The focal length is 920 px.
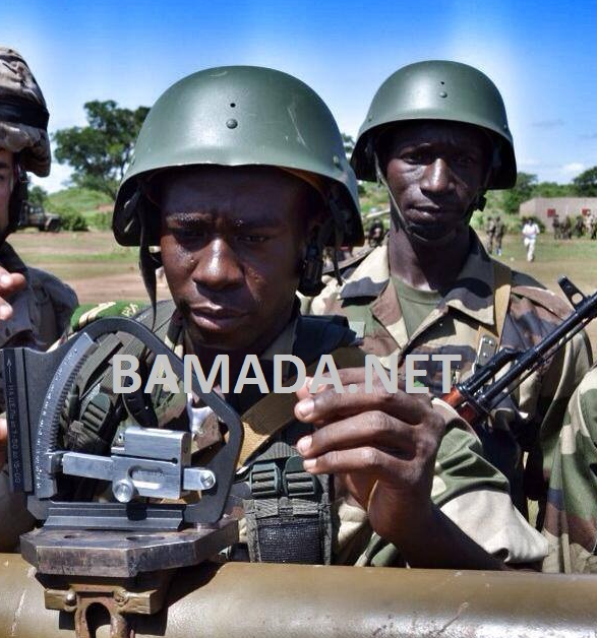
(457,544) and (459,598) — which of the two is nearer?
(459,598)

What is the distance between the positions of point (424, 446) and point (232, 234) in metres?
0.87

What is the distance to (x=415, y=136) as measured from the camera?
16.5 ft

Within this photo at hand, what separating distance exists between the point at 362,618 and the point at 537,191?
255 ft

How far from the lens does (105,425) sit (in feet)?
7.53

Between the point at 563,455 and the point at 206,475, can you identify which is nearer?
the point at 206,475

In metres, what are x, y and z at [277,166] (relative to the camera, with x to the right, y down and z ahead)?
(-0.06, -0.42, 2.51)

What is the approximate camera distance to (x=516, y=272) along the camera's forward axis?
4.97 meters

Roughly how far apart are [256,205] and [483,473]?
3.01 ft

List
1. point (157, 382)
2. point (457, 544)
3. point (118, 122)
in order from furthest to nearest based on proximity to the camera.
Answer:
point (118, 122), point (157, 382), point (457, 544)

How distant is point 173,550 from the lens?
1.62m

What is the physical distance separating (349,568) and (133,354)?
98 centimetres

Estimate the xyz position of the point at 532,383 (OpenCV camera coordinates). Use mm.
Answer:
(1076, 297, 4223)

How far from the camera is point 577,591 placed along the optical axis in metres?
1.57

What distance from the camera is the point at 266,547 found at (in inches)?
88.3

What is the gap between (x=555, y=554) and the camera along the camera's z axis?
346 centimetres

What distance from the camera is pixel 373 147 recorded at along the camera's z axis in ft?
17.8

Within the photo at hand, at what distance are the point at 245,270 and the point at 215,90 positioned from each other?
58 cm

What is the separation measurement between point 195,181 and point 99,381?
61 cm

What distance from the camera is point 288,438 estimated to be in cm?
246

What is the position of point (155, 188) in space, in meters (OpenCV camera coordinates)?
(-0.43, -0.40, 2.78)

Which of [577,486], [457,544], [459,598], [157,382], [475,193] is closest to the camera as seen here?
[459,598]

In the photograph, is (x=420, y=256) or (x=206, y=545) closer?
(x=206, y=545)
